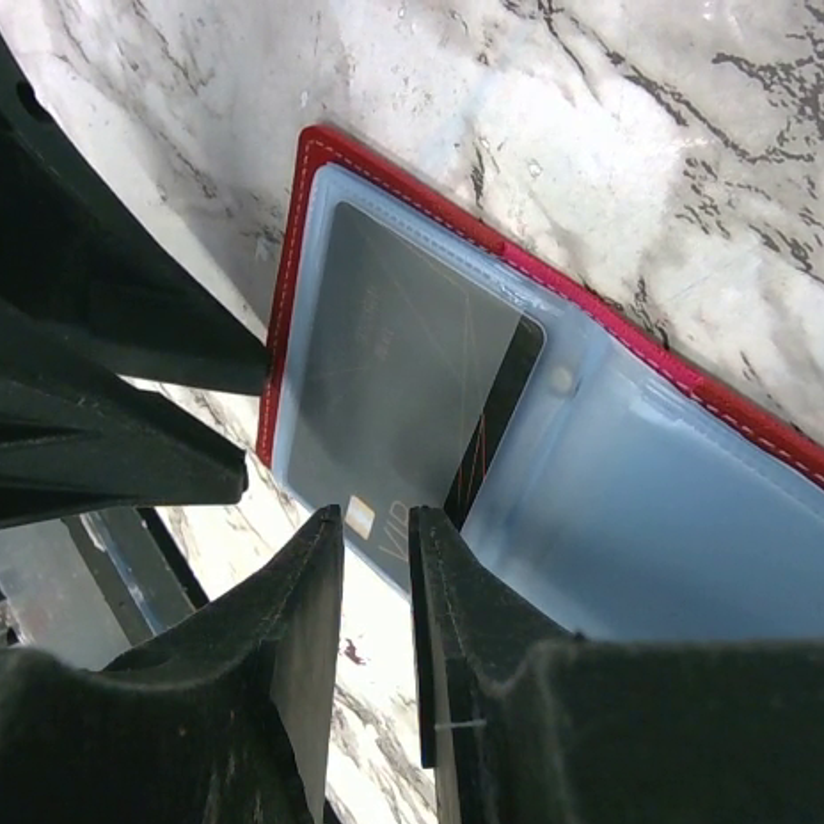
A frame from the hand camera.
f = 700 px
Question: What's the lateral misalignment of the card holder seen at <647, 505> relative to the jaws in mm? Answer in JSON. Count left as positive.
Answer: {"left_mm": -48}

